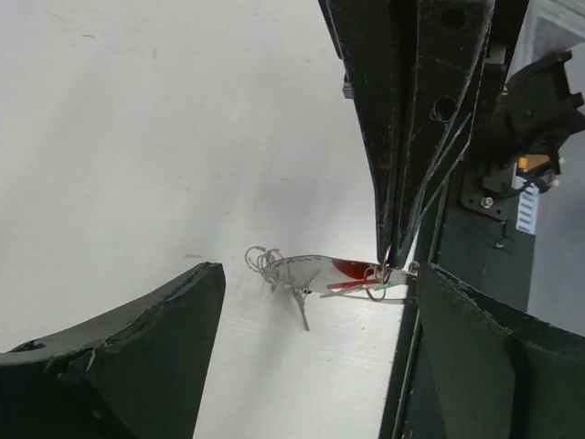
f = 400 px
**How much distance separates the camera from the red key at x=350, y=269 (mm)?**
roughly 207 mm

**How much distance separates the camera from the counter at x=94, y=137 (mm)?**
roughly 420 mm

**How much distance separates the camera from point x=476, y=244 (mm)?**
roughly 471 mm

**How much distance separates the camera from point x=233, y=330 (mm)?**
roughly 400 mm

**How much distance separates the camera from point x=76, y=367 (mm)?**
roughly 65 mm

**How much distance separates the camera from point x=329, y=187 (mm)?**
roughly 454 mm

